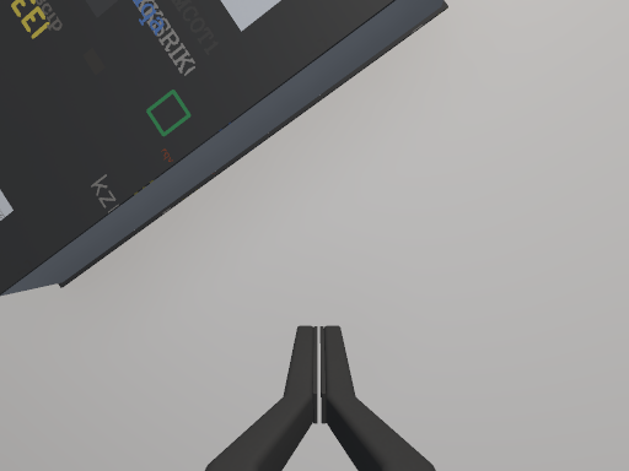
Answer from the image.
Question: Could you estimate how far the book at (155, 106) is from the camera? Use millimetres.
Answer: It's roughly 105 millimetres from the lens.

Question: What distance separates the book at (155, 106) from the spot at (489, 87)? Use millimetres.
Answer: Around 112 millimetres, point to point.

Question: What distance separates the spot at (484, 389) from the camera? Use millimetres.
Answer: Maybe 128 millimetres.

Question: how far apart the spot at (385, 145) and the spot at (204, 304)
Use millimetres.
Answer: Straight line: 94 millimetres.

